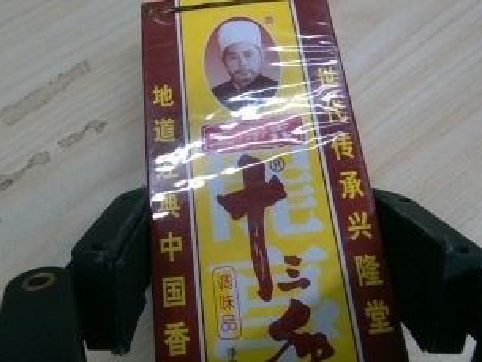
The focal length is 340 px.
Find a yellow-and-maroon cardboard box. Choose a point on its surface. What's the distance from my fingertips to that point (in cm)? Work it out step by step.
Where the fingertips would meet: pixel (260, 212), depth ~ 11.4 cm
Yellow-and-maroon cardboard box: pixel (275, 310), depth ~ 7.5 cm
Forward = object depth - fingertip depth = 7.5 - 11.4 = -3.9 cm
Right of the fingertips ~ 0.0 cm
Down from the fingertips ~ 1.9 cm
Straight-line distance = sqrt(forward**2 + right**2 + down**2) = sqrt((-3.9)**2 + 0.0**2 + 1.9**2) = 4.3 cm
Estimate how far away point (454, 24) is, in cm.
12.9
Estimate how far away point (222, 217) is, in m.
0.081
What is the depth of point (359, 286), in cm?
7.6
